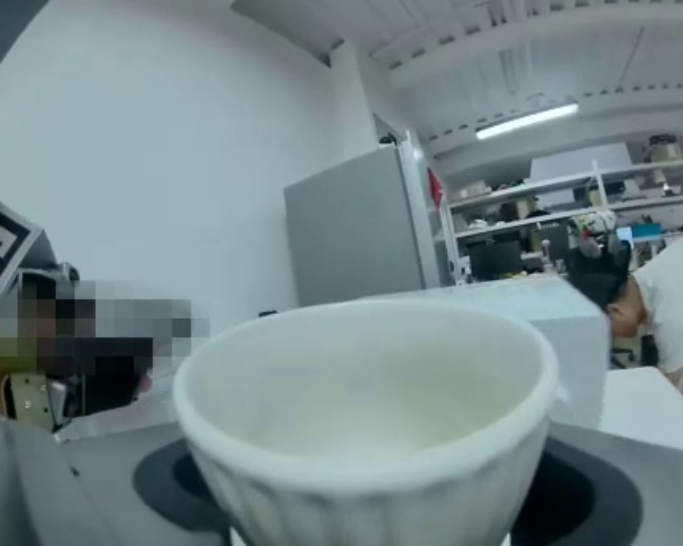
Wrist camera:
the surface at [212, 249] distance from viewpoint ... 33.1 in.
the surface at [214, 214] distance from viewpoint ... 34.1 in.
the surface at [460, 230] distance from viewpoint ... 125.8 in.
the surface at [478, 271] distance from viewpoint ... 107.8 in.
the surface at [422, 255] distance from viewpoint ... 27.9 in.
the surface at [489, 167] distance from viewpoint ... 125.6 in.
